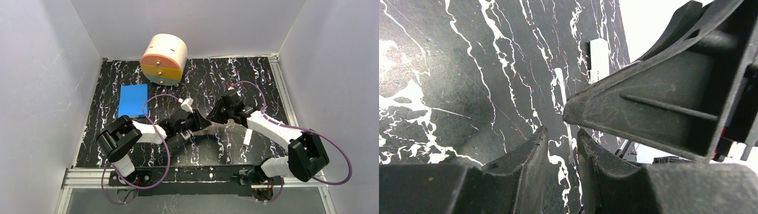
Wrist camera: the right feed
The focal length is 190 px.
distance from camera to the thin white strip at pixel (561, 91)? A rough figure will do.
11 in
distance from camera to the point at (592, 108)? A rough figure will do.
4 in
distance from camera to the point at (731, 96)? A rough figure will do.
4 in
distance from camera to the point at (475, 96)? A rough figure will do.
7 in
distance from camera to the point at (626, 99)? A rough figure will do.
4 in
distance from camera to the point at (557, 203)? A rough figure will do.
10 in
